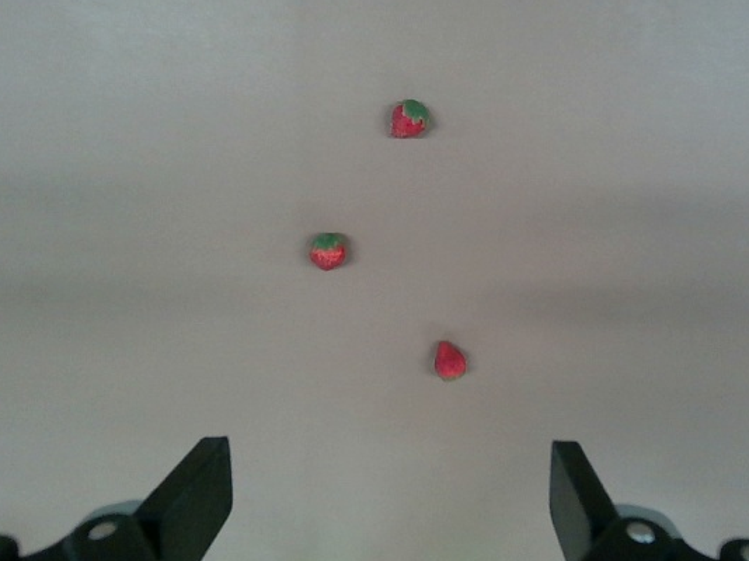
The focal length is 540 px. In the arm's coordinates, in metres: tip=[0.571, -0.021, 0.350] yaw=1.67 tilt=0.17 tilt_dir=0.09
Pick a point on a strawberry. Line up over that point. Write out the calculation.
Strawberry: pixel (408, 115)
Where the gripper would land: (417, 211)
Error right in the picture ≈ -0.004 m
Error up in the picture ≈ 0.088 m
Picture right, in the arm's axes = (cos(yaw), sin(yaw)) = (cos(1.67), sin(1.67)) = (-0.099, 0.995)
Picture up, in the arm's axes = (-sin(yaw), cos(yaw)) = (-0.995, -0.099)
Move = error right * picture right + error up * picture up = -0.004 * (-0.099, 0.995) + 0.088 * (-0.995, -0.099) = (-0.087, -0.013) m
New position = tip + move = (0.571, -0.021) + (-0.087, -0.013) = (0.484, -0.034) m
Distance to move = sqrt((-0.087)^2 + (-0.013)^2) = 0.088 m
Lined up to begin with (within 0.02 m)? 0.088 >= 0.02, so no
